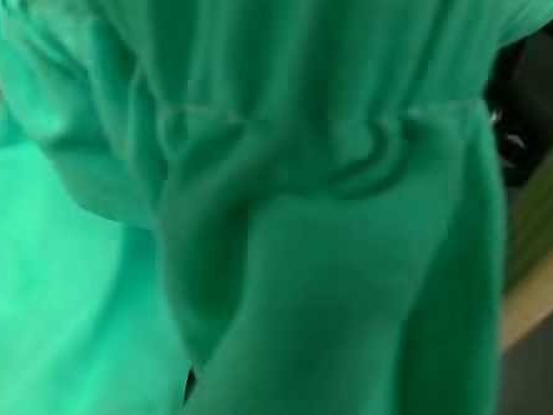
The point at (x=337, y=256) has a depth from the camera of 9cm.
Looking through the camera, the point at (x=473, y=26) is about 9cm away.
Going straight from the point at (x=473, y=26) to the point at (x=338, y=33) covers 2cm.
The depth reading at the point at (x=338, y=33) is 9cm.
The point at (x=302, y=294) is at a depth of 9cm.
